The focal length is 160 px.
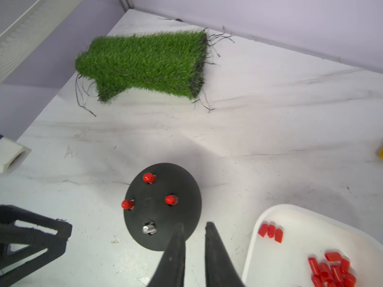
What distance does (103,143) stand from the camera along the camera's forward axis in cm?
39.1

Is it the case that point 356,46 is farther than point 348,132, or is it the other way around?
point 356,46

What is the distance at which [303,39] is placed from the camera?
374 millimetres

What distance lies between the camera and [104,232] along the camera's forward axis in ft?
1.055

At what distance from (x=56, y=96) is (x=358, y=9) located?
0.738m

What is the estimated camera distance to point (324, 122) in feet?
1.029

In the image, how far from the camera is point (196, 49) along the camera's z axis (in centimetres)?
39.8

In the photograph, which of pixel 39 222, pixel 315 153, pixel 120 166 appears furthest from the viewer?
pixel 120 166

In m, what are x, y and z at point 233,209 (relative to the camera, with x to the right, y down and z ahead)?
(0.076, 0.111, 0.293)

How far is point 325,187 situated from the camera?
0.913ft

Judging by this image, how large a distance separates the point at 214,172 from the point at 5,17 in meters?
0.479

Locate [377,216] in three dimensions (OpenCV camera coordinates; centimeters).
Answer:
(29.2, 10.6, 25.3)

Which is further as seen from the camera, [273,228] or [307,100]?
[307,100]

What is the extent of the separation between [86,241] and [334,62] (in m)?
0.630

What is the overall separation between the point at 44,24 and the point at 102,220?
1.290 feet

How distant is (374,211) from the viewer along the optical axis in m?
0.256

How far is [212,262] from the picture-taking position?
2.61 inches

